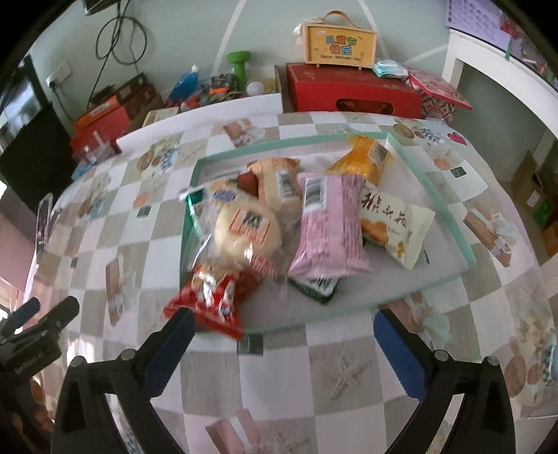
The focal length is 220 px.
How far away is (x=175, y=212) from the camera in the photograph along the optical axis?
10.33 inches

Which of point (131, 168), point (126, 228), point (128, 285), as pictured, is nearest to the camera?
point (128, 285)

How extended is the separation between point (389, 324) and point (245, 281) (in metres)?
0.12

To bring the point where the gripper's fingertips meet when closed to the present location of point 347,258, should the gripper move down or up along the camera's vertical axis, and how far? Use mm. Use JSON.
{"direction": "up", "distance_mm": 27}

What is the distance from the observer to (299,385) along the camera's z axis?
0.16 m

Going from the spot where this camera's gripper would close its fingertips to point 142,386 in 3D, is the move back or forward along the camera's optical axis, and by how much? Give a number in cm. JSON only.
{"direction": "back", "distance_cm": 7.7}

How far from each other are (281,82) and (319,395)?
723mm

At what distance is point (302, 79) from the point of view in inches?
15.03

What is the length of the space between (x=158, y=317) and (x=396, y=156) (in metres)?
0.38

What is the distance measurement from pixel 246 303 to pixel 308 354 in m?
0.07

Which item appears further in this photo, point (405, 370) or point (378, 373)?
point (378, 373)

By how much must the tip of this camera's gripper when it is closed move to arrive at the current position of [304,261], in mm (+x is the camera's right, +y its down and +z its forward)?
(15, -26, 29)

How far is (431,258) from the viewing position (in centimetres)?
19.6

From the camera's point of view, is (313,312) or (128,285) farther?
(128,285)

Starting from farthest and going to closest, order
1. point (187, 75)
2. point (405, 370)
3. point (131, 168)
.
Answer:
point (187, 75)
point (131, 168)
point (405, 370)

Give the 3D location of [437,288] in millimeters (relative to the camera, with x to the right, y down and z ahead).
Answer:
(164, 45, 180)

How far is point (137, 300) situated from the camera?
8.02 inches

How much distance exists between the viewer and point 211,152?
31.6 centimetres

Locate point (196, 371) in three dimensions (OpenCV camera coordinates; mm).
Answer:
(-81, 118, 166)

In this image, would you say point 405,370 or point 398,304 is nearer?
point 405,370

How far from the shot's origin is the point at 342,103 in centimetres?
40.3

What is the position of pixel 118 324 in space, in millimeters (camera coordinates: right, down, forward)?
(-197, 94, 189)

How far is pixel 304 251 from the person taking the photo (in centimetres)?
15.8

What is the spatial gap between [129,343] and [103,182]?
352mm

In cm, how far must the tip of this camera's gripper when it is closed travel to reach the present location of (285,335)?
6.7

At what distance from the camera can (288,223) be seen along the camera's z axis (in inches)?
7.88

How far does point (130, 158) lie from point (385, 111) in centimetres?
59.0
